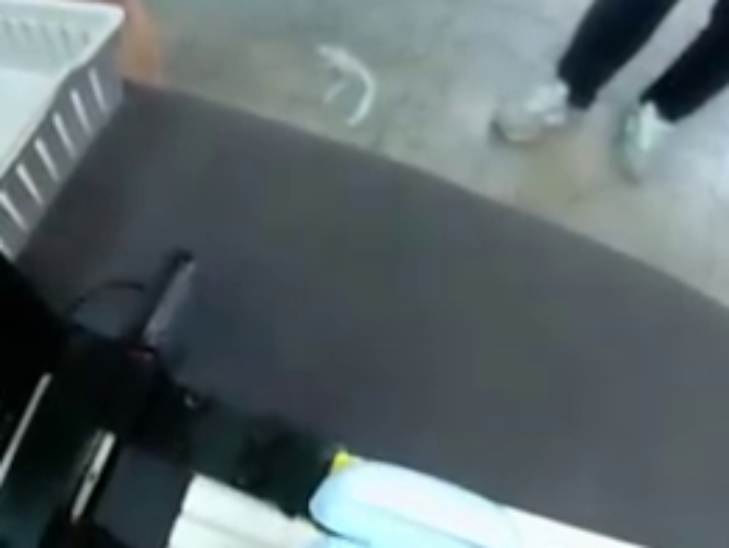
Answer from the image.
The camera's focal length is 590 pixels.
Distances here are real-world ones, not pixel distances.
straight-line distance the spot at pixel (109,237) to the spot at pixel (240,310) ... 9.8 centimeters
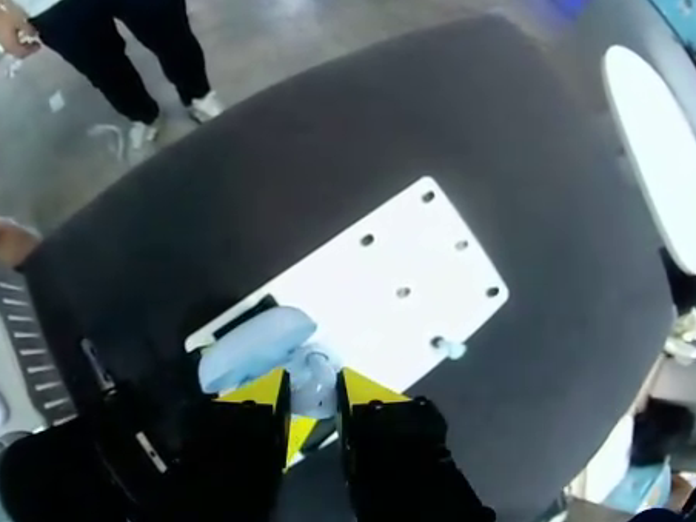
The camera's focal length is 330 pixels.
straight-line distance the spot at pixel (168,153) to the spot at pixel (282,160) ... 12.7 centimeters
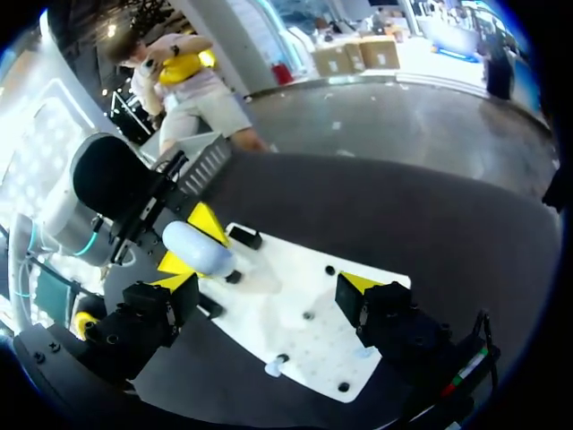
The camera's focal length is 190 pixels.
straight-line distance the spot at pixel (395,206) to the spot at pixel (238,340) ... 28.0 centimeters
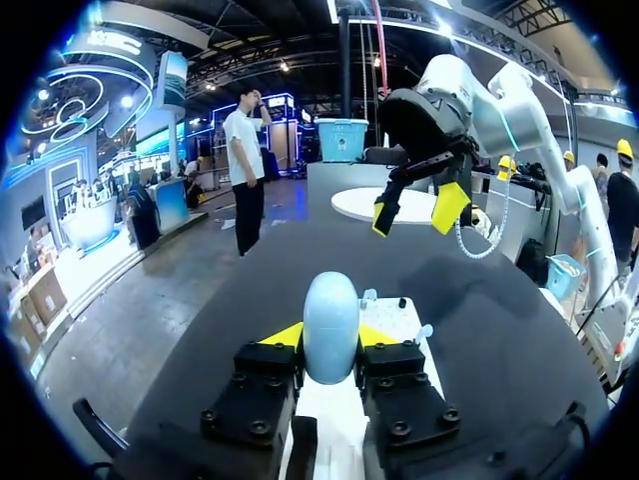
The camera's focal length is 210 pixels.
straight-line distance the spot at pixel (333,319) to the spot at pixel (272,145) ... 572.8 centimeters
